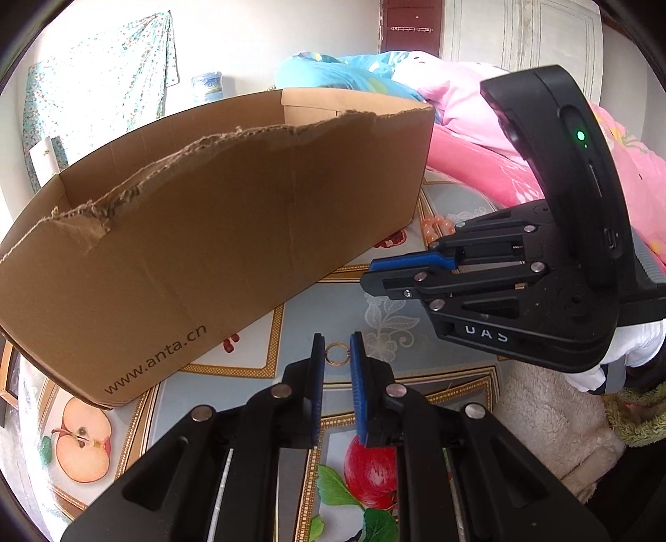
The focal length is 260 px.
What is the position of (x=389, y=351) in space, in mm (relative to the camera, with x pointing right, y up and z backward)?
(32, -41, -142)

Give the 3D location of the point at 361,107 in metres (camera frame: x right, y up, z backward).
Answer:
(0.027, 0.164, -0.201)

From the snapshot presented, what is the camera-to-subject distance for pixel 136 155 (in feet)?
0.617

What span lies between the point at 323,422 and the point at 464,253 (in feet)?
0.414

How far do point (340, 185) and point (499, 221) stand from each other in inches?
3.99

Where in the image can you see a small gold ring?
[338,354]

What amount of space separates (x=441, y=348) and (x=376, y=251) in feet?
0.309

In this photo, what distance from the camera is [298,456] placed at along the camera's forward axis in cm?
10.0

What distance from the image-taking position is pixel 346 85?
423mm

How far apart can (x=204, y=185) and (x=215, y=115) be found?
0.755 ft

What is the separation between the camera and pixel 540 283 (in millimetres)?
78

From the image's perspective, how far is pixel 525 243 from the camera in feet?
0.331

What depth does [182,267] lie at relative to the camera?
0.095m

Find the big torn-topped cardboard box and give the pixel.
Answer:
[217, 233]

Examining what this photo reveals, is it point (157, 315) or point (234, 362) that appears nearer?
point (157, 315)

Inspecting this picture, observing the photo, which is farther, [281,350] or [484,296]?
[281,350]

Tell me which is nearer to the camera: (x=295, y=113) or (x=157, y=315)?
(x=157, y=315)

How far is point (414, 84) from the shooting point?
46.2 centimetres

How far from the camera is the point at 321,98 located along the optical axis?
226 millimetres
